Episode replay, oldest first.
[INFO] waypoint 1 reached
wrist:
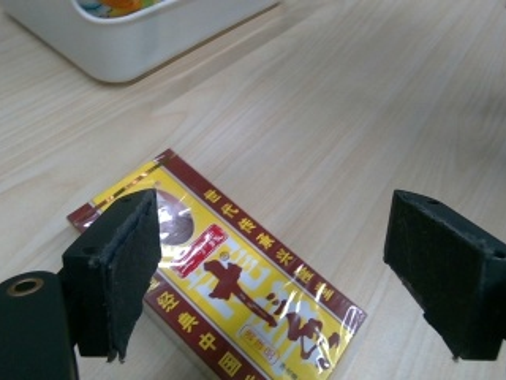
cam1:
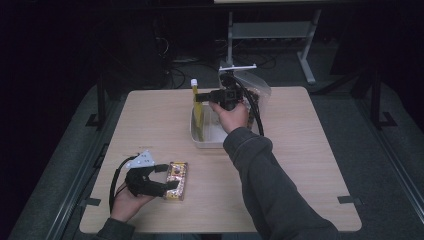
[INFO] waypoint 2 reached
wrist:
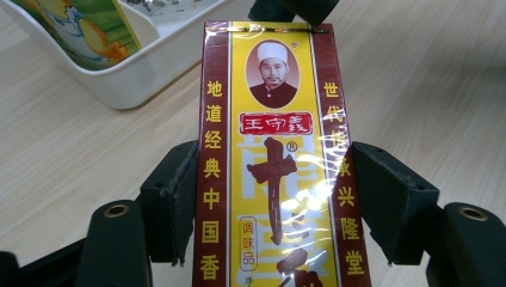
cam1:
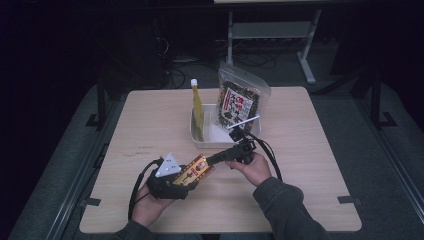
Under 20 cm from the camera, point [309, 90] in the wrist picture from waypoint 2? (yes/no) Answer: Yes.
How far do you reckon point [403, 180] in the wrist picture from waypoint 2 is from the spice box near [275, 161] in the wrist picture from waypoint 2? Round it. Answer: Around 4 cm.
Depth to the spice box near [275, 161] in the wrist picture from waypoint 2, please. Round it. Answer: Around 8 cm.
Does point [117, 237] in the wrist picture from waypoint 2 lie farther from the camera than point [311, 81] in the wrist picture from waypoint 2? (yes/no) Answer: No.
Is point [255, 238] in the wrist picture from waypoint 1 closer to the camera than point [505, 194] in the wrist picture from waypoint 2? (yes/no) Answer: Yes.
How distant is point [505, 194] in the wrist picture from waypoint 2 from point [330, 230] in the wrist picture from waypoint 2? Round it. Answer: Around 18 cm.
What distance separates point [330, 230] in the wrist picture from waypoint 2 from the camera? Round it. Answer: Around 8 cm.
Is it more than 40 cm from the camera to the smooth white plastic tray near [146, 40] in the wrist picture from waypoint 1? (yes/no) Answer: No.
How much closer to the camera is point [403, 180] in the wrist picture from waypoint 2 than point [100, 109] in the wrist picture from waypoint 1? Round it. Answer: 14 cm.
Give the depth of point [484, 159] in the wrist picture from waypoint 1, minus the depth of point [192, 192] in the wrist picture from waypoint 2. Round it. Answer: 18 cm.
